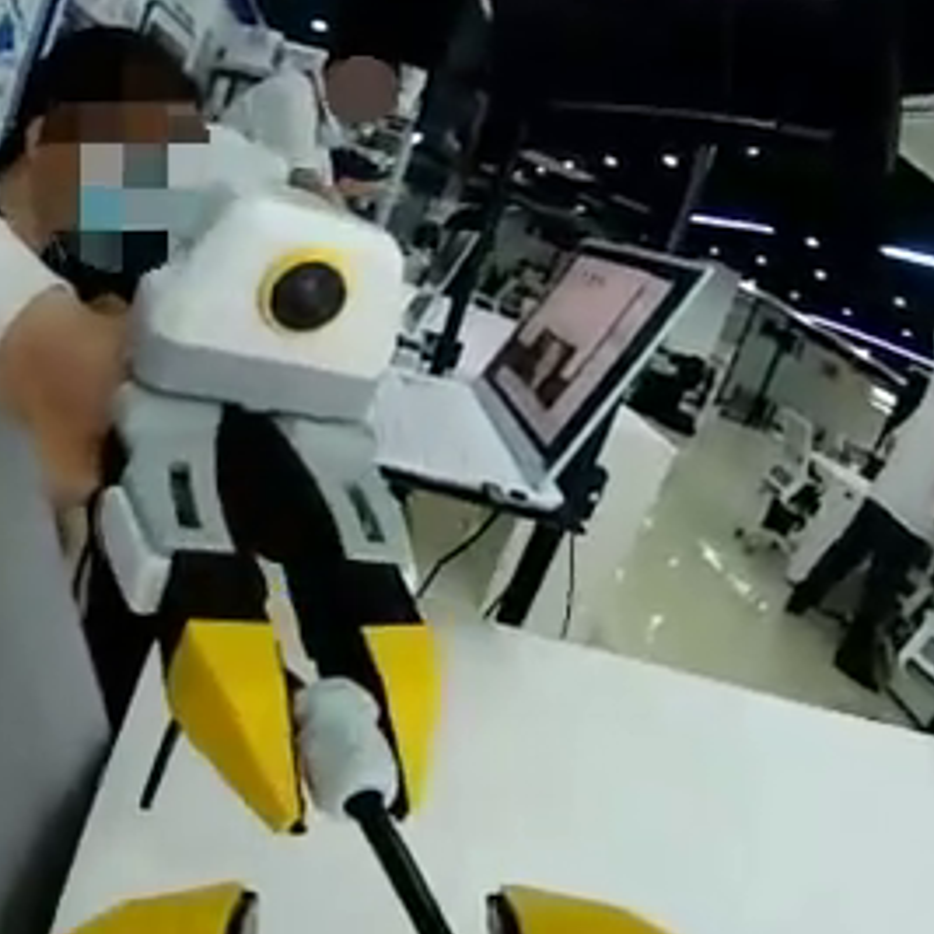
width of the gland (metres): 0.019
